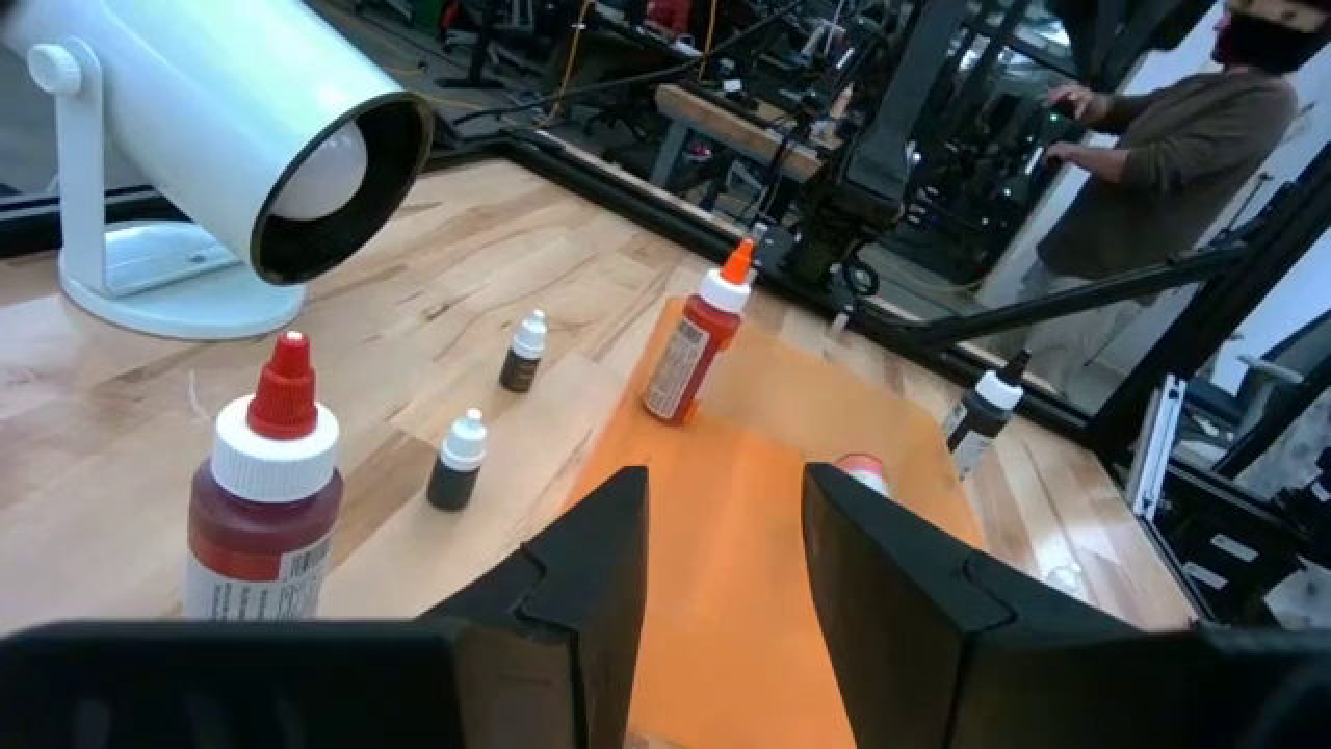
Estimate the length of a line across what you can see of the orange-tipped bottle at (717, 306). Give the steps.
Actual span ≈ 12.1 cm
Edge pixels: (661, 419), (750, 241)
Span in pixels = sqrt((750 - 661)^2 + (419 - 241)^2) = 199 px
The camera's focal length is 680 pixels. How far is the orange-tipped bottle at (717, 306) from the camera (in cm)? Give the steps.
Depth = focal length * actual span / span in pixels = 680 * 12.1 / 199 = 41.3 cm
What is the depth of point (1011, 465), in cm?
60.4
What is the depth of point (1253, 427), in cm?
289.9
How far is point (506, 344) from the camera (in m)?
0.431
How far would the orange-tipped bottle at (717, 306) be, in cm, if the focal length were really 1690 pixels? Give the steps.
Depth = focal length * actual span / span in pixels = 1690 * 12.1 / 199 = 102.8 cm
